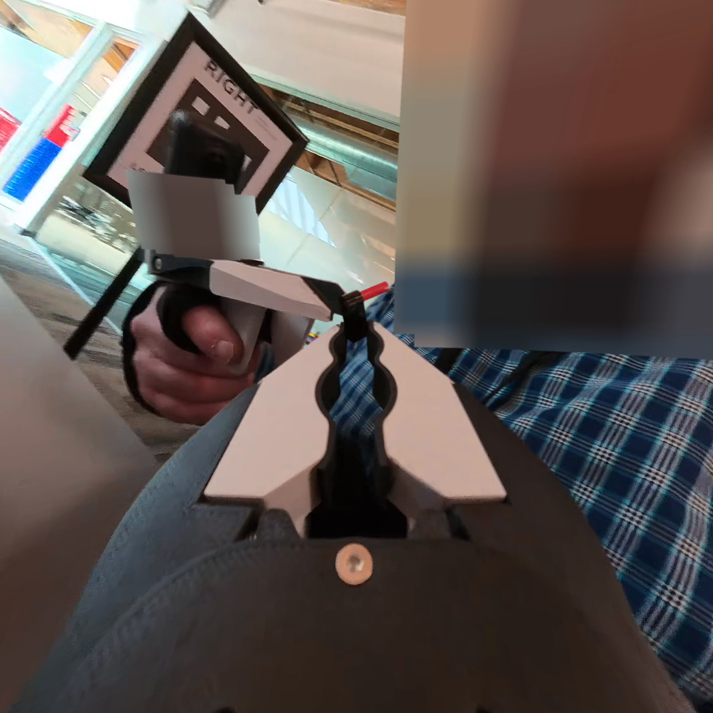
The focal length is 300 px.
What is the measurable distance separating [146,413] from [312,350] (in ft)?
6.645

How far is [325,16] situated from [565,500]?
363.9 centimetres

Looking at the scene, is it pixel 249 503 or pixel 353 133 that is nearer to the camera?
pixel 249 503

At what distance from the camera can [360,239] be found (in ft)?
11.089

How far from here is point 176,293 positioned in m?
0.164

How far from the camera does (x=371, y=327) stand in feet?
0.413

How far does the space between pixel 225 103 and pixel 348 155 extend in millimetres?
2798

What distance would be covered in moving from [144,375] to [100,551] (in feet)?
0.316

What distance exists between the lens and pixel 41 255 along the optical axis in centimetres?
292.8

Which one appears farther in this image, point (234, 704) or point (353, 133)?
point (353, 133)

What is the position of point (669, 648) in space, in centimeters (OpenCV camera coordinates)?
(14.4, 13.4, 13.7)

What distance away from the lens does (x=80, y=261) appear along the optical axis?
11.033ft

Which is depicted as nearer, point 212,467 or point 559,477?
point 212,467

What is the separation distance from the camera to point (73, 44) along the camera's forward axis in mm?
3514

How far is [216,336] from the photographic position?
156 millimetres

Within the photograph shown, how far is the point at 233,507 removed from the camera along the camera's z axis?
0.062 m

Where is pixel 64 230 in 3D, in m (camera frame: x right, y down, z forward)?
(-3.359, -1.452, 3.444)

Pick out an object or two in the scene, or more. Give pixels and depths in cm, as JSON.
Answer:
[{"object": "red pin", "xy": [372, 290], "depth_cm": 14.4}]
